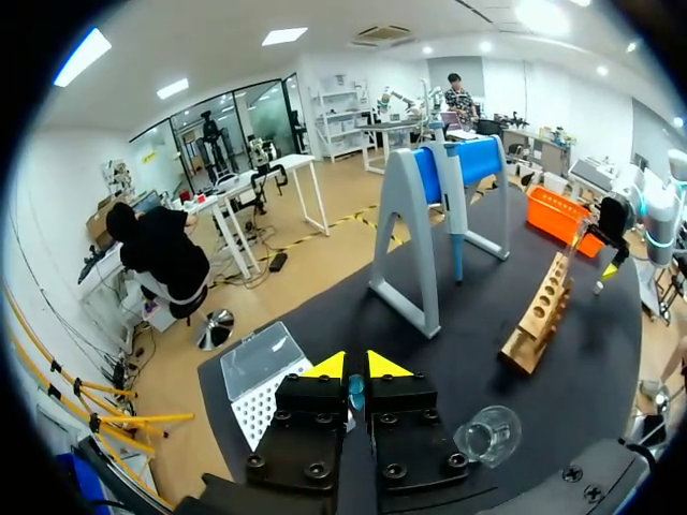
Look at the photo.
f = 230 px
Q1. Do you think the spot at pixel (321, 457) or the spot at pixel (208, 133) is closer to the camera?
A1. spot at pixel (321, 457)

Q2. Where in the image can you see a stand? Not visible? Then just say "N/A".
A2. (413, 223)

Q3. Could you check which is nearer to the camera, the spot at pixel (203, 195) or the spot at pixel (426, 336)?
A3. spot at pixel (426, 336)

